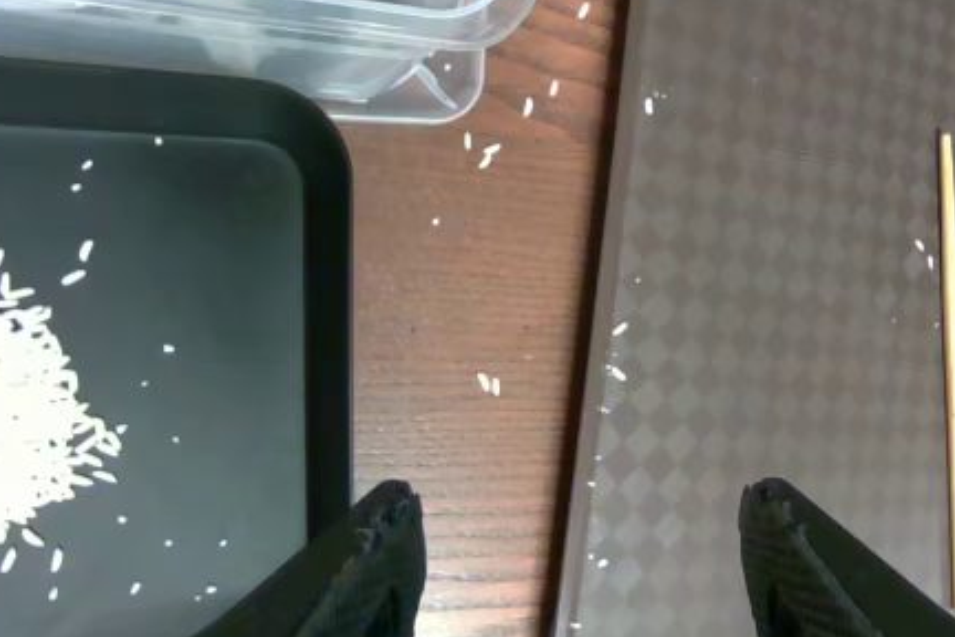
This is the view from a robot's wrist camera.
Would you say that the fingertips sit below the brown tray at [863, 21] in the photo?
Yes.
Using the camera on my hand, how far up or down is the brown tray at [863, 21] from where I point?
2.7 cm up relative to the gripper axis.
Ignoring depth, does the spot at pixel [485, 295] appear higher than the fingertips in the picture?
Yes.
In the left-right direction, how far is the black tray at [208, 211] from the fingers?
11.2 cm left, approximately.
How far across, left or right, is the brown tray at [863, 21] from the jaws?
For the brown tray at [863, 21]: 13.5 cm right.
